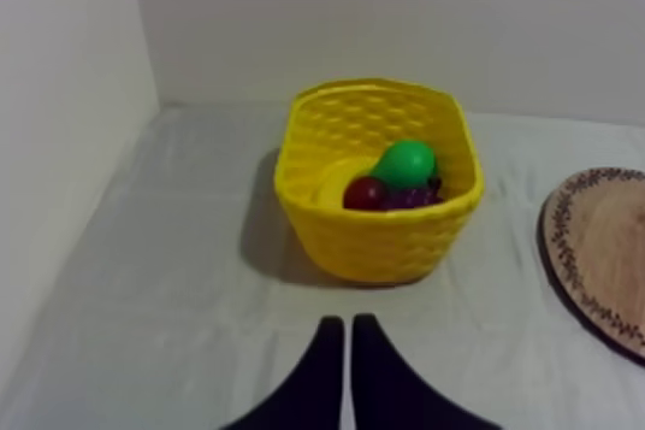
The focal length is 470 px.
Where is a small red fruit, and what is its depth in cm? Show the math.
Position in the image: (364, 194)
Edge pixels: (344, 193), (385, 193)
Span in the image = 385 - 344 = 41 px
Physical span ≈ 4.3 cm
Distance = focal length * physical span / span in the image = 470 * 4.3 / 41 = 49.3 cm
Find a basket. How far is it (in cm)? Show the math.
Position in the image: (378, 236)
Edge pixels: (273, 181), (484, 181)
Span in the image = 484 - 273 = 211 px
Physical span ≈ 18.9 cm
Distance = focal length * physical span / span in the image = 470 * 18.9 / 211 = 42.1 cm
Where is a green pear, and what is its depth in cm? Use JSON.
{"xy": [404, 164], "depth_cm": 49.7}
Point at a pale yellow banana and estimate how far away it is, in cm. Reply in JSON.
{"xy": [336, 182], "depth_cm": 55.0}
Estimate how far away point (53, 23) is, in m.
0.424
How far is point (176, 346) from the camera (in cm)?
40.1
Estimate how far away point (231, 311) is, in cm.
43.1
